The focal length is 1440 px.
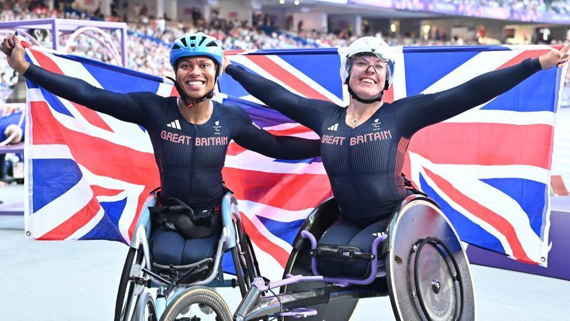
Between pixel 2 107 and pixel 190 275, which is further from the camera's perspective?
pixel 2 107

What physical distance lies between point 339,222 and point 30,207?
2578 millimetres

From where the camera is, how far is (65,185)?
9.02 metres

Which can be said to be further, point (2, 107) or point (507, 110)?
point (2, 107)

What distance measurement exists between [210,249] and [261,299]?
0.41 metres

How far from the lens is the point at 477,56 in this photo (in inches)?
338

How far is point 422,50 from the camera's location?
872cm

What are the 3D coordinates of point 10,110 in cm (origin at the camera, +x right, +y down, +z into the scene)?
(-335, -61, 1756)

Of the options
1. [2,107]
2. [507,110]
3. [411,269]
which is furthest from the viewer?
[2,107]

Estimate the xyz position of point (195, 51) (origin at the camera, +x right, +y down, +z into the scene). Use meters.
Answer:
(-0.42, -0.51, 6.76)

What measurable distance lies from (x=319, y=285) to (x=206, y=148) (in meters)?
0.86

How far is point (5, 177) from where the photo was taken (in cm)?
2259

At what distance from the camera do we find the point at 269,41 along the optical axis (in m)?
65.6

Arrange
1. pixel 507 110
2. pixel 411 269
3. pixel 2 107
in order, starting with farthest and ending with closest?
pixel 2 107 > pixel 507 110 > pixel 411 269

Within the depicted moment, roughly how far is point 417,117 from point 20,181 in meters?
16.8

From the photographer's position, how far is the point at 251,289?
627cm

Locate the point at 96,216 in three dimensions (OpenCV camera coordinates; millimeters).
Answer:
(-1184, 355, 9047)

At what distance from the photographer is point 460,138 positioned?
8.79m

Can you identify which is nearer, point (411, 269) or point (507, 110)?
point (411, 269)

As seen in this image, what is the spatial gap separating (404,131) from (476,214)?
77.8 inches

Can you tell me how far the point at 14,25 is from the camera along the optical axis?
15.4 m

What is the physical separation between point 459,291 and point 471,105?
862 mm

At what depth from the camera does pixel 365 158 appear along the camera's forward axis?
6.65 meters
